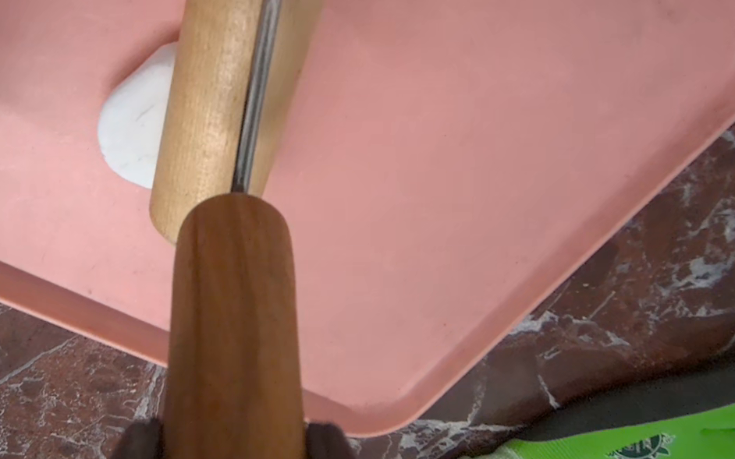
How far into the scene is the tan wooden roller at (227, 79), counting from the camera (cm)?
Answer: Around 14.0 centimeters.
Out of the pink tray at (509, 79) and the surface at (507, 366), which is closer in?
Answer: The nearer one is the pink tray at (509, 79).
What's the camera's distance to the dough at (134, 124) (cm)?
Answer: 17.9 centimeters from the camera.
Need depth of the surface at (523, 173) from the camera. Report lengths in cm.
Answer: Estimated at 26.5 centimeters.
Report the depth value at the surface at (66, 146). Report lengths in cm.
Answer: Approximately 18.9 centimeters.
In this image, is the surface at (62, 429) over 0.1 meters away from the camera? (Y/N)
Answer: Y.
